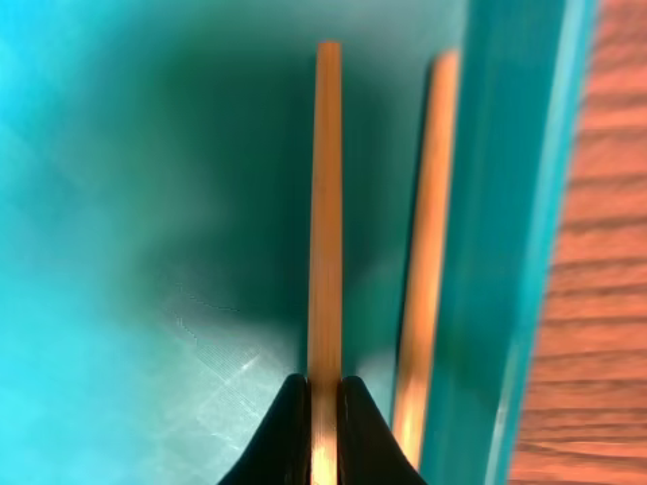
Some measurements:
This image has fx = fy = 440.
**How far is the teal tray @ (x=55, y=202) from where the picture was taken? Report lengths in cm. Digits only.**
9.1

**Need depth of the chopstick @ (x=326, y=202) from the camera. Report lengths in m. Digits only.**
0.087

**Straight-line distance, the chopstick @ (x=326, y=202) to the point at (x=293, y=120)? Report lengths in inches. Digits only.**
0.7

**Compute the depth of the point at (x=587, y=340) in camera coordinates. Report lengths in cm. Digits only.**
10.3

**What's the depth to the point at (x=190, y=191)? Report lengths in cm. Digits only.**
9.0

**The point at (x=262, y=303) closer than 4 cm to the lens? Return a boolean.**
False

